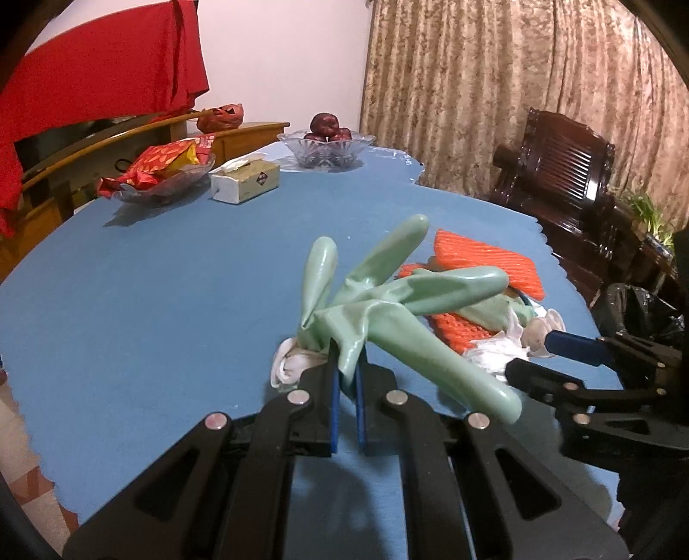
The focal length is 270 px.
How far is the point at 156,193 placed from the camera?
0.394 m

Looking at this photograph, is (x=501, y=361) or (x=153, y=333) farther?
(x=153, y=333)

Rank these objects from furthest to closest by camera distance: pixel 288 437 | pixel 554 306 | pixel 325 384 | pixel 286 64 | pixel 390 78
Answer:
pixel 390 78 > pixel 286 64 > pixel 554 306 > pixel 325 384 > pixel 288 437

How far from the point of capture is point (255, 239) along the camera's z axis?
35.0 centimetres

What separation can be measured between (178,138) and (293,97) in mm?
1048

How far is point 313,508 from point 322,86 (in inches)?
95.82

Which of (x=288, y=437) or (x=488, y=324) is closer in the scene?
(x=288, y=437)

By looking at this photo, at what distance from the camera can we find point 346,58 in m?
1.757

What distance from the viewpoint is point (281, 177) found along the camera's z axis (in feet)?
1.866

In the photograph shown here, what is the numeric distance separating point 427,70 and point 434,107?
369mm

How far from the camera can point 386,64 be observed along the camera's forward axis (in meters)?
1.845

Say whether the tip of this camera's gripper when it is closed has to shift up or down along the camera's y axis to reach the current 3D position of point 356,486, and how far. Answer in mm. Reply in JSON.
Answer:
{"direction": "down", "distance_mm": 89}

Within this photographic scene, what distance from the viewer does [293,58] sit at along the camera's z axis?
4.649ft

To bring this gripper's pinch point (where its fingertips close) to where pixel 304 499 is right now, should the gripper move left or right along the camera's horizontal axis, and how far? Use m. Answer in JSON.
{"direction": "left", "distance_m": 0.025}

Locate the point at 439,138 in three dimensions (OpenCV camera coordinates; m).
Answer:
(0.808, -1.251, 1.951)

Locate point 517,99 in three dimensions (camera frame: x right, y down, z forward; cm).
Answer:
(129.2, -138.5, 132.2)

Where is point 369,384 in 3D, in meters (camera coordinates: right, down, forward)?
(0.008, 0.035, 0.086)

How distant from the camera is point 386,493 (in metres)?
0.123

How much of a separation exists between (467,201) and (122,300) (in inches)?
24.28

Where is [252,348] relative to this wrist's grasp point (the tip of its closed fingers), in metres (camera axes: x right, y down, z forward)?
(-0.078, 0.020, 0.077)

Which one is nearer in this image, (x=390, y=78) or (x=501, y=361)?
(x=501, y=361)

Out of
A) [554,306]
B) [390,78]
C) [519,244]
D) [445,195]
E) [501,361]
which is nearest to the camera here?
[501,361]

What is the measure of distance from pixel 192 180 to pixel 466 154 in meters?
2.139

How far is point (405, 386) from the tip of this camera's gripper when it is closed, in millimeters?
85

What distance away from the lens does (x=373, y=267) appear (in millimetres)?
136

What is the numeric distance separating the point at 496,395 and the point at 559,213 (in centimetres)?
172.1

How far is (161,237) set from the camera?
0.351m
